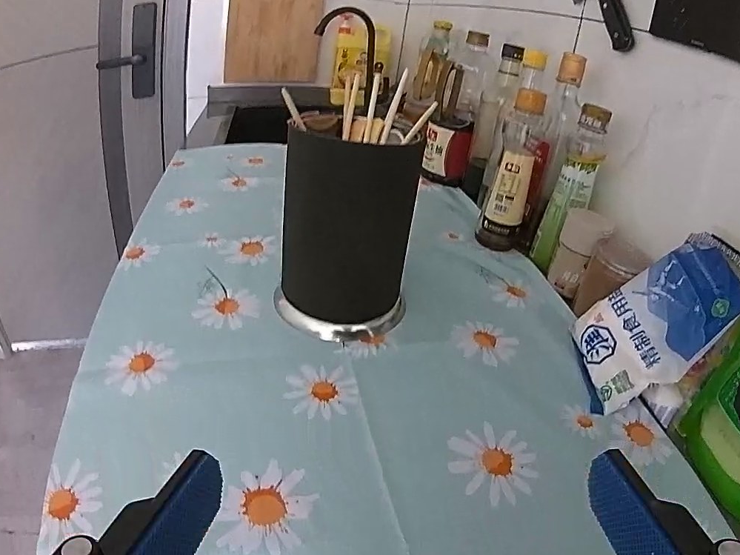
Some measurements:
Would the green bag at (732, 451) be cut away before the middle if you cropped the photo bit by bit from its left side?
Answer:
No
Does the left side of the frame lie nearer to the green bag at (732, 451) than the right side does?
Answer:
No
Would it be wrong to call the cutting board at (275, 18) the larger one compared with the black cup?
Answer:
No
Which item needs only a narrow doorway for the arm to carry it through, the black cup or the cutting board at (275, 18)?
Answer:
The black cup
